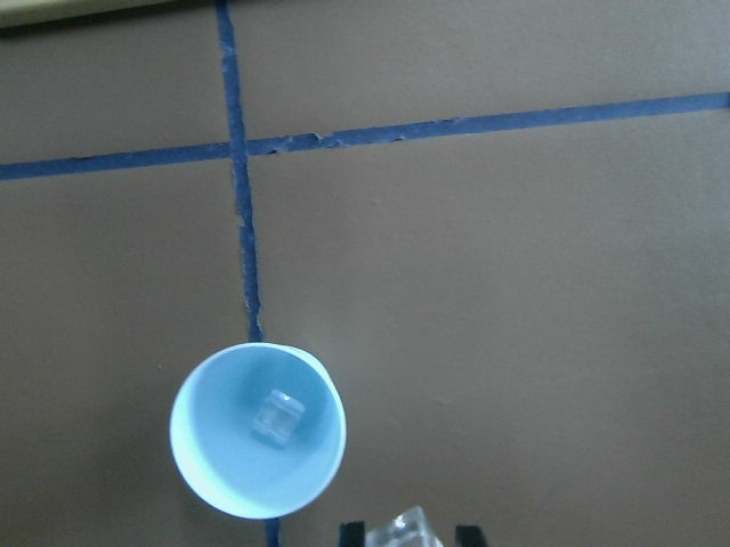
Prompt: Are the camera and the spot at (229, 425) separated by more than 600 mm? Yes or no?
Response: No

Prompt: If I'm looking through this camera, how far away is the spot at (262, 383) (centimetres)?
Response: Roughly 31.3 cm

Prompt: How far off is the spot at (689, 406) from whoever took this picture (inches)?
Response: Roughly 12.4 in

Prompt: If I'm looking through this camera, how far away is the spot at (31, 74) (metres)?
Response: Roughly 0.326 m

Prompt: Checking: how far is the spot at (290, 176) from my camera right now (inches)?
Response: Roughly 12.7 in

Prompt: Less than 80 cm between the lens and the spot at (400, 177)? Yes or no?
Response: Yes

